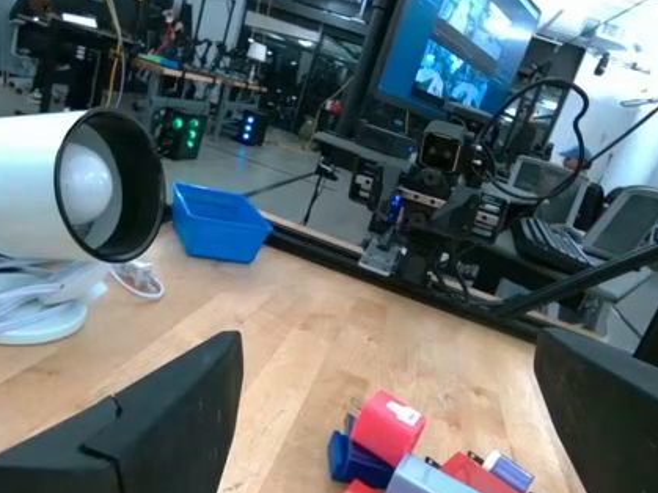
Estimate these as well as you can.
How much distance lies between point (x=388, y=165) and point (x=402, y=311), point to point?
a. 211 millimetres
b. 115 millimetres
a
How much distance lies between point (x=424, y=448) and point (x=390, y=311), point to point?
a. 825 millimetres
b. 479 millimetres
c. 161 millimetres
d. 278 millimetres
d
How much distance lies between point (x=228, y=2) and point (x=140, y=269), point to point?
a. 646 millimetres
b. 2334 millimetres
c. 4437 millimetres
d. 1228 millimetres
c
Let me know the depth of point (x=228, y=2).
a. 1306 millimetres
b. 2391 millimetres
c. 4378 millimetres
c
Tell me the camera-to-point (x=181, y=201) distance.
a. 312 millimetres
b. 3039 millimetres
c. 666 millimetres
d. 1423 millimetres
c
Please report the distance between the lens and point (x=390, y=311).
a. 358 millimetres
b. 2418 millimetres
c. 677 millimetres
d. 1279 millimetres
c
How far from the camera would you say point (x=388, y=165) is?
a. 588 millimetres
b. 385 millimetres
a
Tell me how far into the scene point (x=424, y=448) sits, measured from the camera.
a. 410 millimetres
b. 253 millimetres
a
